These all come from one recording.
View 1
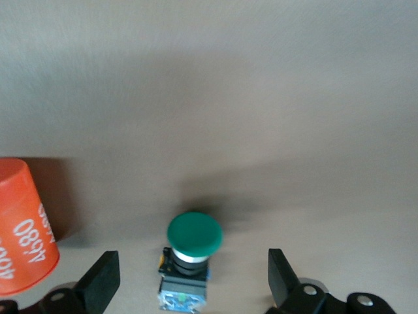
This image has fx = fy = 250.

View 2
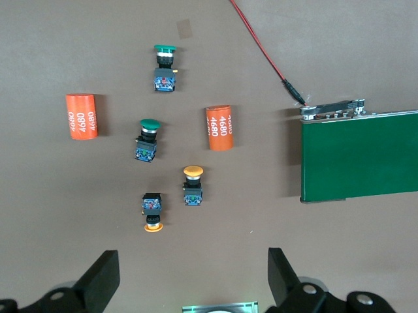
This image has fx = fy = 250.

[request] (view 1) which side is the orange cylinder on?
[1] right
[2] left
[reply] [2]
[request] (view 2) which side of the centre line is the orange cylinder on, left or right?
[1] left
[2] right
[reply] [1]
